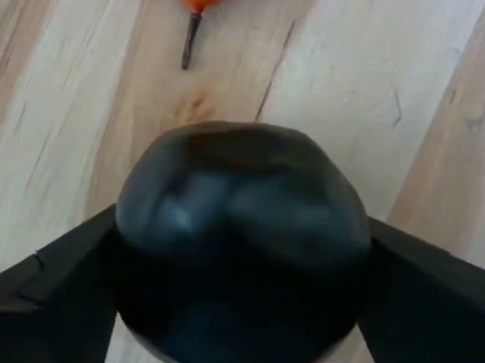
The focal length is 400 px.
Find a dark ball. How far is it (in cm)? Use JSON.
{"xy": [244, 220], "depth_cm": 7.2}
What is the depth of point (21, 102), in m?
0.106
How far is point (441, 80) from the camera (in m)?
0.106
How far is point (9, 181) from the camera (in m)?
0.109
